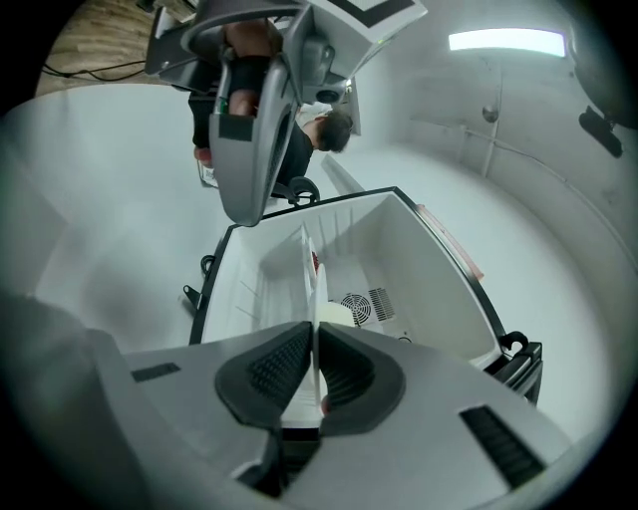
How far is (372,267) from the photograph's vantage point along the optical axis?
1.495ft

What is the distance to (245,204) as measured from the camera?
0.281 ft

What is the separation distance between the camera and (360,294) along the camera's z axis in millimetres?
406

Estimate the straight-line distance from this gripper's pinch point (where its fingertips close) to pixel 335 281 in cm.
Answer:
35.0

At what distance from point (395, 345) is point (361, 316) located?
33.2 cm

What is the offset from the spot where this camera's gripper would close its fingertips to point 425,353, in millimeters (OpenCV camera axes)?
(55, -7, -55)

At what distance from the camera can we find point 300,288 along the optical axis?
45.4 centimetres

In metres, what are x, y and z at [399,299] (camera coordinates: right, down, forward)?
(0.222, 0.133, 0.372)

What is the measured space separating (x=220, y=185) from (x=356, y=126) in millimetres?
3110

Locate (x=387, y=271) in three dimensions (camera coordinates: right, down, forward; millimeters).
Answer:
(211, 64, 434)

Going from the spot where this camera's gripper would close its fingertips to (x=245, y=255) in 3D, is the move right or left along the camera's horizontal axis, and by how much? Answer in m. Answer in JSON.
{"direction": "left", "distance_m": 0.187}

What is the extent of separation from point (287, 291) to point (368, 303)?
243 mm

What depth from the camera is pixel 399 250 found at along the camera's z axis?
35.2 cm

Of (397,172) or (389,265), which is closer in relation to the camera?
(389,265)

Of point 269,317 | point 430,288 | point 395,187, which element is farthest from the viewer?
point 269,317

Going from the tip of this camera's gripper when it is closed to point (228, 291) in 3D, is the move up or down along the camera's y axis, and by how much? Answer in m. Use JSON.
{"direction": "down", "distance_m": 0.032}

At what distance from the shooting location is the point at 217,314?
233 mm

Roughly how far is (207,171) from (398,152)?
2.46m

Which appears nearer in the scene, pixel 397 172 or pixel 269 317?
pixel 269 317

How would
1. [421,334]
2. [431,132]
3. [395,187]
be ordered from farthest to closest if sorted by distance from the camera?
[431,132], [395,187], [421,334]

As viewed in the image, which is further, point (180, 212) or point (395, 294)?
point (395, 294)

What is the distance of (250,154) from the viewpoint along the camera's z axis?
2.49 inches

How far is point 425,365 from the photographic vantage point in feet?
0.14

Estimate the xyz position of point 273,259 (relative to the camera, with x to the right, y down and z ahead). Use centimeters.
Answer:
(-13.6, 2.7, 44.7)

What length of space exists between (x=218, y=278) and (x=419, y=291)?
1.388 ft

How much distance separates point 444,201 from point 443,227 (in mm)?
1062

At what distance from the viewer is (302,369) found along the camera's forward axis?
0.289ft
